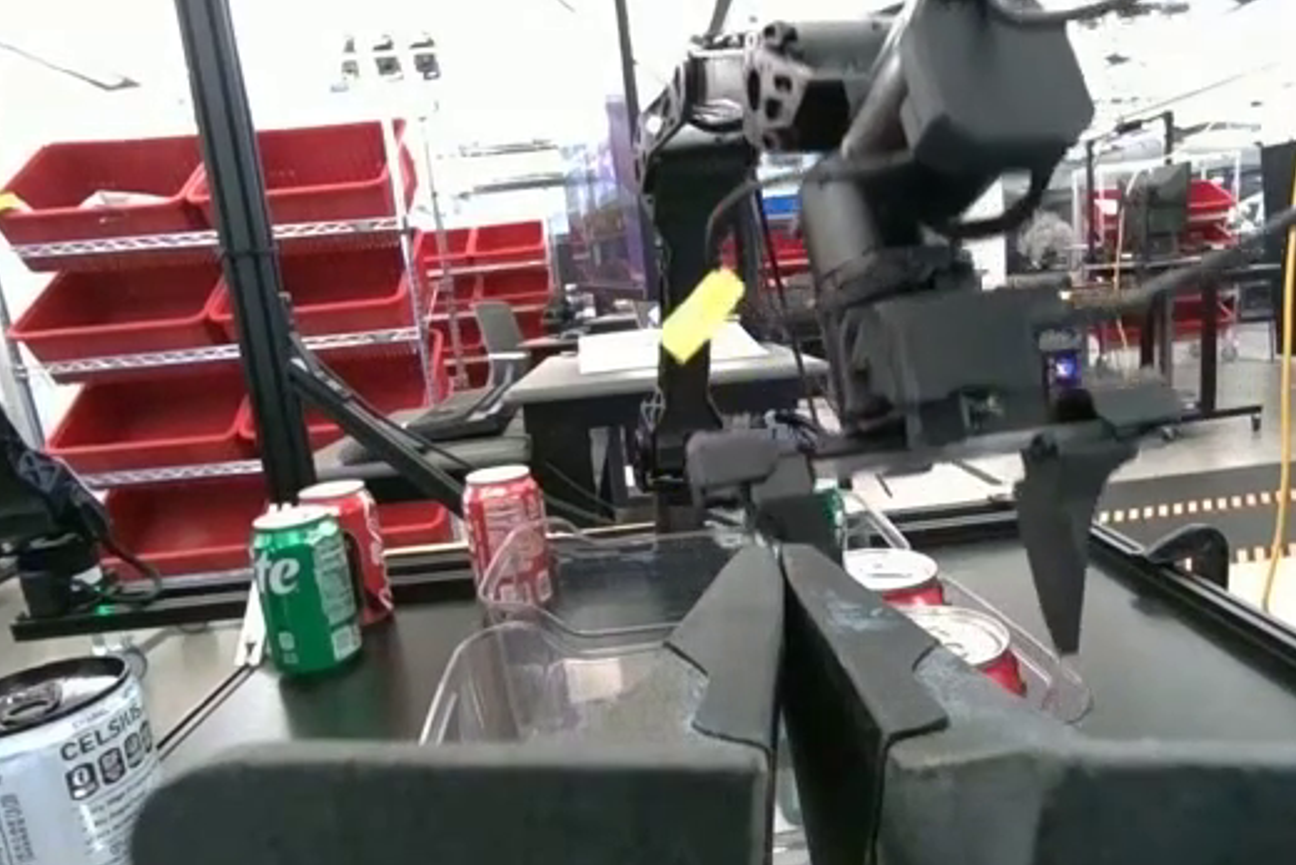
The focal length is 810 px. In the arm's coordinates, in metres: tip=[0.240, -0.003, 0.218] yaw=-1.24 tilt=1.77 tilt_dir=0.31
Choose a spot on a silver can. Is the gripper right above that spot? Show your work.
Silver can: pixel (38, 741)
Spot straight below the gripper: below the image
Offset right in the image ≈ -0.225 m
Offset up in the image ≈ 0.125 m
Image right, in the arm's axes = (cos(yaw), sin(yaw)) = (cos(-1.24), sin(-1.24)) = (0.325, -0.946)
Image up, in the arm's axes = (-sin(yaw), cos(yaw)) = (0.946, 0.325)
Move = offset right × image right + offset up × image up = -0.225 × (0.325, -0.946) + 0.125 × (0.946, 0.325) = (0.045, 0.253) m
Goal = tip + move = (0.240, -0.003) + (0.045, 0.253) = (0.285, 0.250) m
Length of the move = √(0.045² + 0.253²) = 0.257 m
Lined up (within 0.02 m)? 0.257 ≥ 0.02, so no
